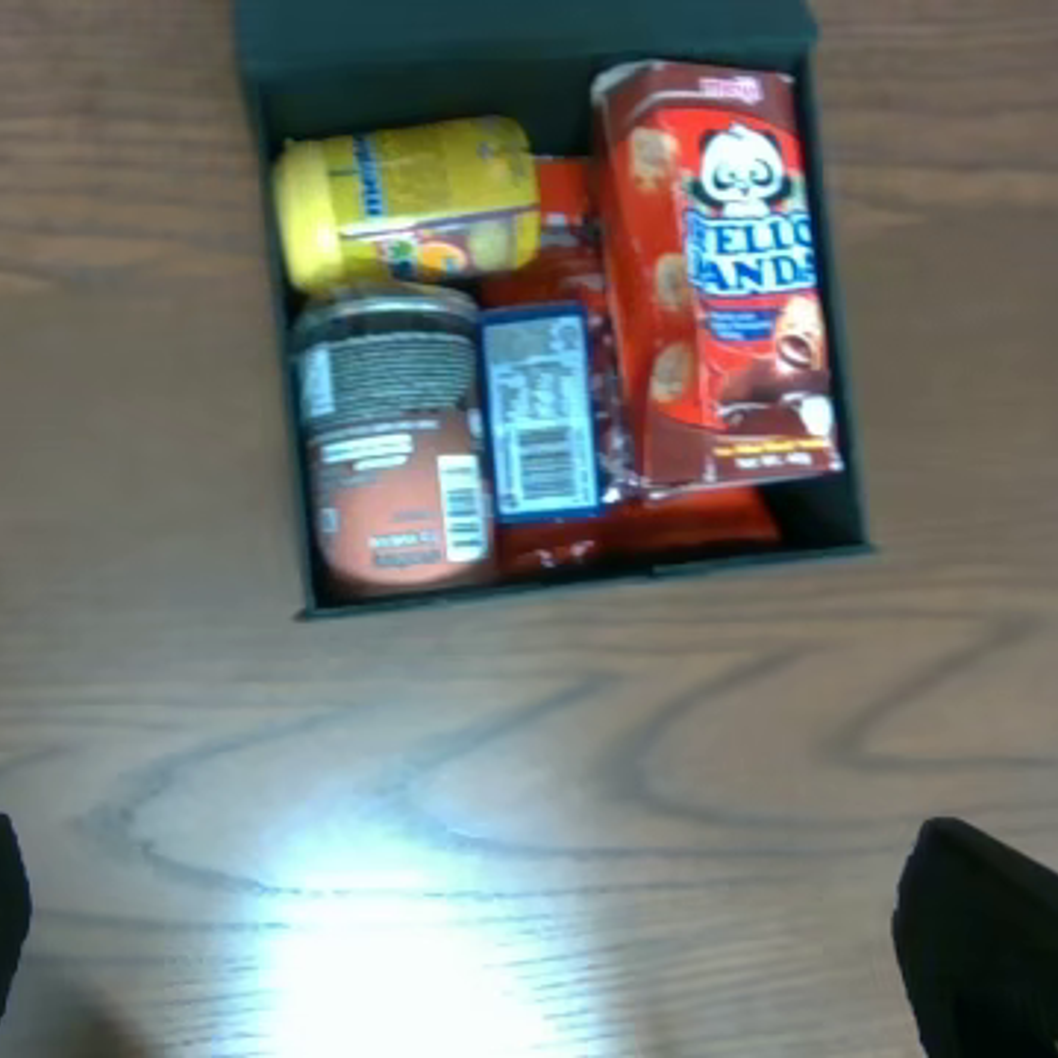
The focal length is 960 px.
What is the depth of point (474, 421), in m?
0.334
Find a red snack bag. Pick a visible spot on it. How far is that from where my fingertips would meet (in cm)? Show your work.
Where the fingertips would meet: at (442, 866), depth ≈ 9.5 cm
Red snack bag: at (718, 310), depth ≈ 31.8 cm
Ahead = object depth − fingertip depth = 31.8 − 9.5 = 22.3 cm
Right of the fingertips ≈ 9.0 cm
Down from the fingertips ≈ -10.7 cm
Total distance = √(ahead² + right² + down²) = √(22.3² + 9.0² + (-10.7)²) = 26.3 cm
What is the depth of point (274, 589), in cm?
38.4
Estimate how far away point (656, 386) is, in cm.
32.6
